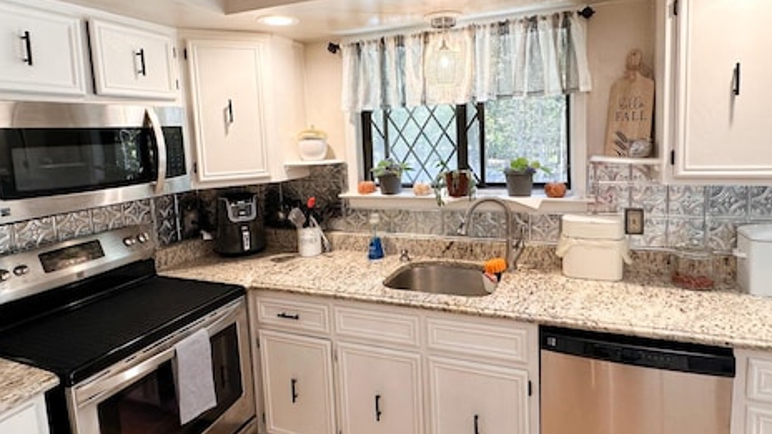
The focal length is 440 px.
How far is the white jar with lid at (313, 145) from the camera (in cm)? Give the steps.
Opposite edges: (313, 125), (313, 161)
Real size ≈ 20.8 cm
Apparent size = 161 - 125 = 36 px
Depth = focal length × real size / apparent size = 440 × 20.8 / 36 = 254.2 cm
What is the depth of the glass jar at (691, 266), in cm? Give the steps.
Opposite edges: (693, 247), (693, 290)
Real size ≈ 18.4 cm
Apparent size = 290 - 247 = 43 px
Depth = focal length × real size / apparent size = 440 × 18.4 / 43 = 188.3 cm
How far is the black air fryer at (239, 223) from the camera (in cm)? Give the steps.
Opposite edges: (239, 189), (239, 257)
Real size ≈ 38.8 cm
Apparent size = 257 - 189 = 68 px
Depth = focal length × real size / apparent size = 440 × 38.8 / 68 = 251.1 cm
